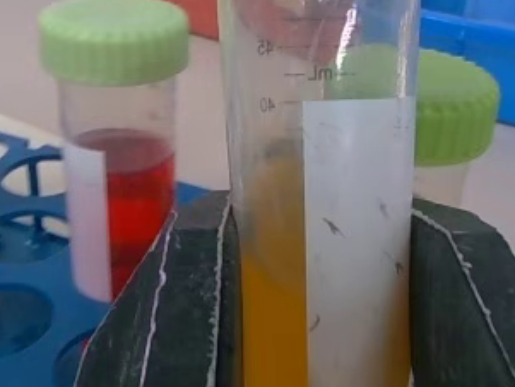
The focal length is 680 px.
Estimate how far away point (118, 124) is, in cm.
15.7
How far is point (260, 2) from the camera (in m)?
0.079
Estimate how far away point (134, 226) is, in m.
0.168
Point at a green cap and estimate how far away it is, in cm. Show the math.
Position in the image: (108, 38)
Endpoints: (40, 40), (187, 40)
Apparent size = 187 - 40 = 147 px
Real size ~ 3.4 cm
Depth = focal length * real size / apparent size = 680 * 3.4 / 147 = 15.7 cm
